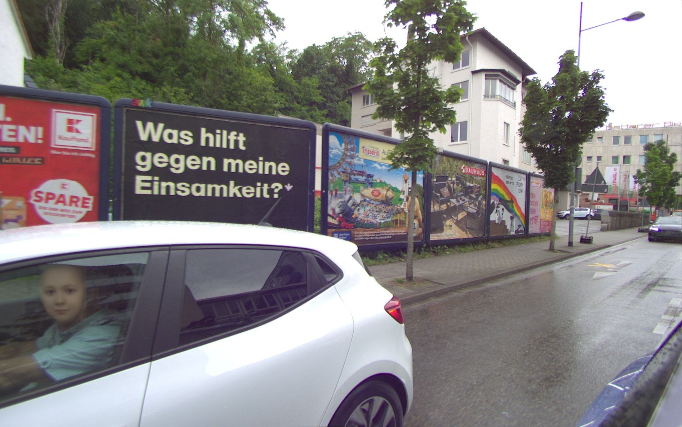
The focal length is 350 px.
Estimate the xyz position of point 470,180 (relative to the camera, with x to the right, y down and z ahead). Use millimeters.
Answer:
(4578, -960, 12001)

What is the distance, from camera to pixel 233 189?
7167 mm

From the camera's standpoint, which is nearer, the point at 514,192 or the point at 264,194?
the point at 264,194

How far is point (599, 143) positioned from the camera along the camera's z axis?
62.7 m

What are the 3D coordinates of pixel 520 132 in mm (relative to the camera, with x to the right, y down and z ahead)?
(6765, -2720, 12923)

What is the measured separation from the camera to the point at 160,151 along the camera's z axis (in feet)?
21.9

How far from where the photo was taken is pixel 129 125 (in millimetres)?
6418

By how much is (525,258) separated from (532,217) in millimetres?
6419

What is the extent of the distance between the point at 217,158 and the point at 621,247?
17.6 meters

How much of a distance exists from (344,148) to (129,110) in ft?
14.3

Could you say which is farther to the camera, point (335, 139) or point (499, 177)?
point (499, 177)

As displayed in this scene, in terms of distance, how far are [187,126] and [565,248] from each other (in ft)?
45.3

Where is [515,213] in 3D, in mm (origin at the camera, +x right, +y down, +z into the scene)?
(7421, 155, 14608)

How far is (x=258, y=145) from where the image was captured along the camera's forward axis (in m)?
7.34

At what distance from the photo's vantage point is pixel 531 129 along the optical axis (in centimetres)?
1246

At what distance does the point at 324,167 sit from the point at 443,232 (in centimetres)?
505

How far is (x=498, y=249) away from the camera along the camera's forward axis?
1206 centimetres

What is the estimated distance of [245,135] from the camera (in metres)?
7.27

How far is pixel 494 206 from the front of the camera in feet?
43.6

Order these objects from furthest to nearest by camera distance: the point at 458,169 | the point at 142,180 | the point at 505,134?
the point at 505,134 → the point at 458,169 → the point at 142,180

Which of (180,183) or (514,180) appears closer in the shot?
(180,183)

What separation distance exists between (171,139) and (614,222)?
112 feet

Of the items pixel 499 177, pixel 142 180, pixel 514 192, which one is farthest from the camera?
pixel 514 192
